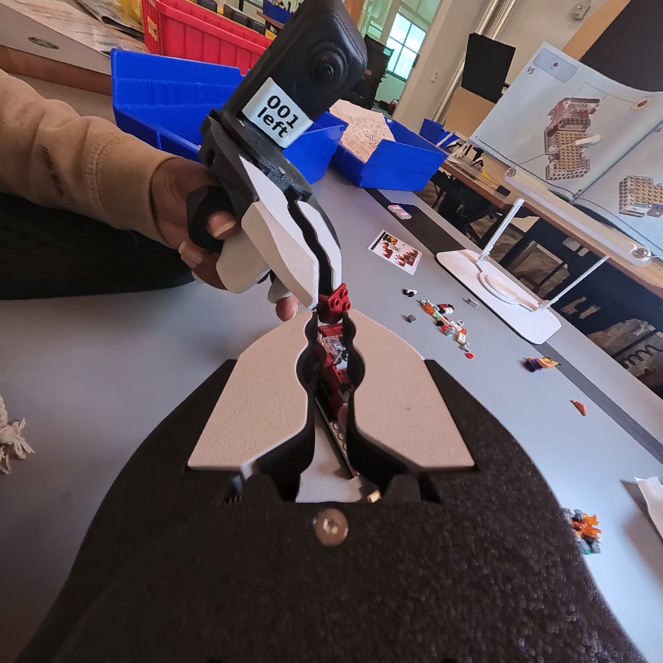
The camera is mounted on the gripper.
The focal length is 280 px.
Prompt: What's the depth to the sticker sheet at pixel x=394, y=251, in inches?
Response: Estimated at 18.4 inches.

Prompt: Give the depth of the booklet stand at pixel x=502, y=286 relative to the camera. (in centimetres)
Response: I'd estimate 50.2 centimetres.

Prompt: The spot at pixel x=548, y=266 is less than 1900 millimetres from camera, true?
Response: no

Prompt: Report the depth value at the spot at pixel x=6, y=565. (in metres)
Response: The camera is 0.121 metres from the spot at pixel x=6, y=565.

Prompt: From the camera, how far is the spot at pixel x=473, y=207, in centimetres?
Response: 168.9 centimetres from the camera.

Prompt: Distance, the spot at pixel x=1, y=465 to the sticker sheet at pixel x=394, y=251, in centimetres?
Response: Estimated: 47.2 centimetres.

